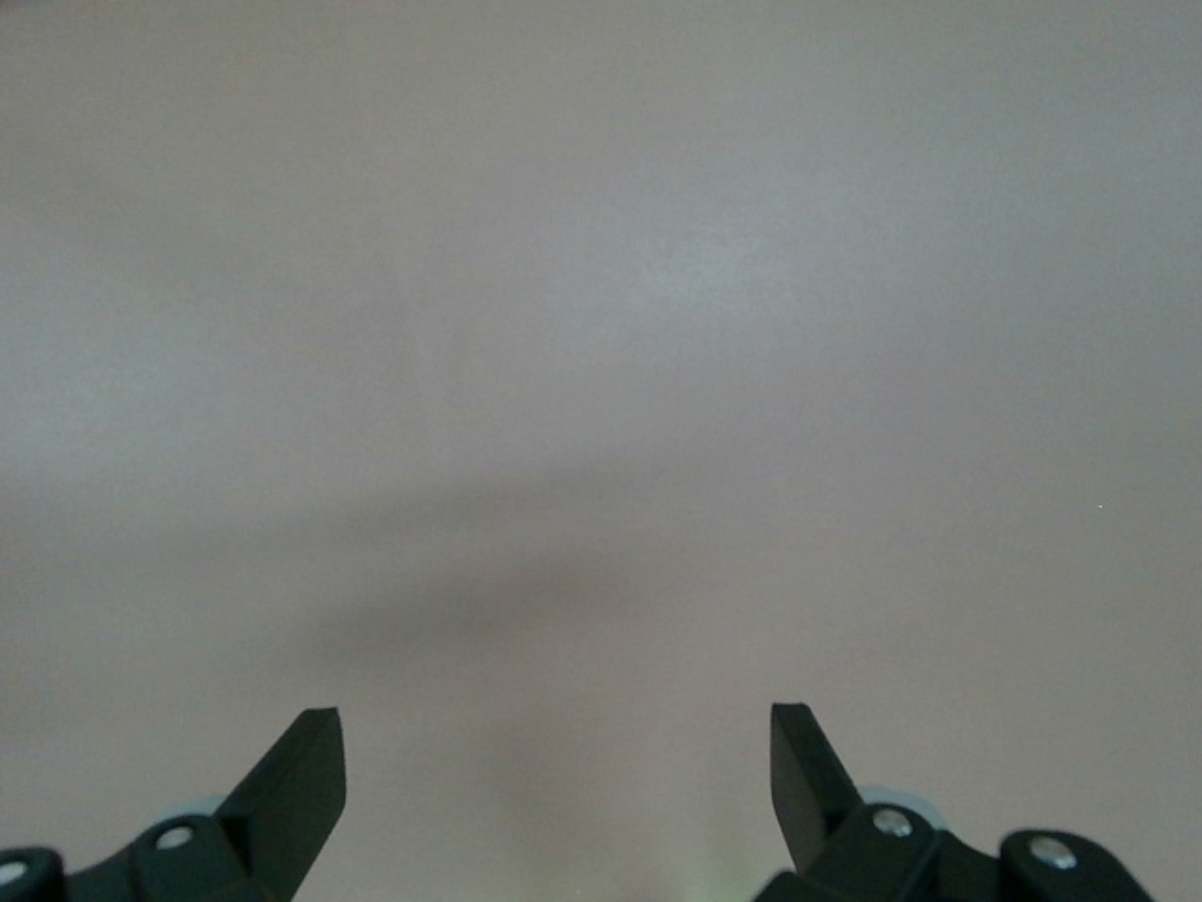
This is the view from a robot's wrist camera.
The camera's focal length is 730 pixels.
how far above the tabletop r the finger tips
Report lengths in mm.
473 millimetres.

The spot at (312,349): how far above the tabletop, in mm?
0 millimetres.

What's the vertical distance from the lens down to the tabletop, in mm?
626 millimetres.

